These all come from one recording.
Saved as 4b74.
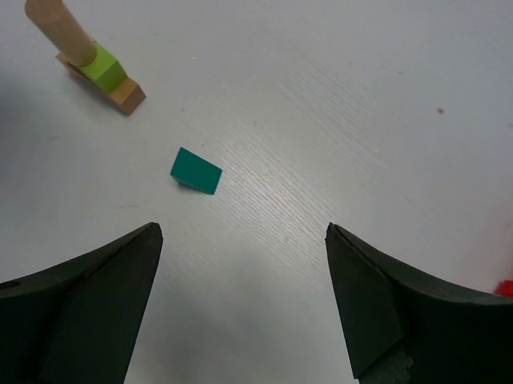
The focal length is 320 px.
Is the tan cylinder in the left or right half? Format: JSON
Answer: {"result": "left"}
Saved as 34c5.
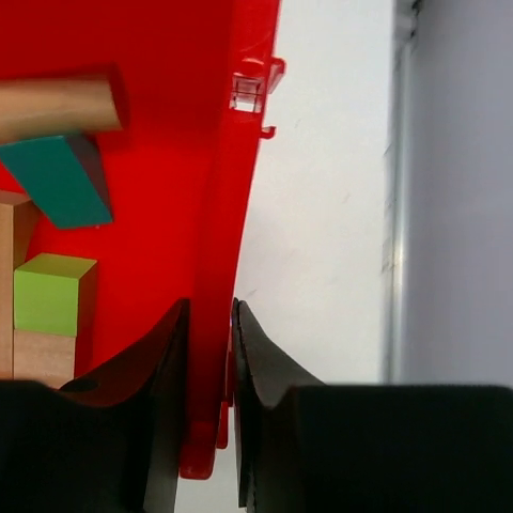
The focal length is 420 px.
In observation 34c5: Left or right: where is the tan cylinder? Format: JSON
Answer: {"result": "left"}
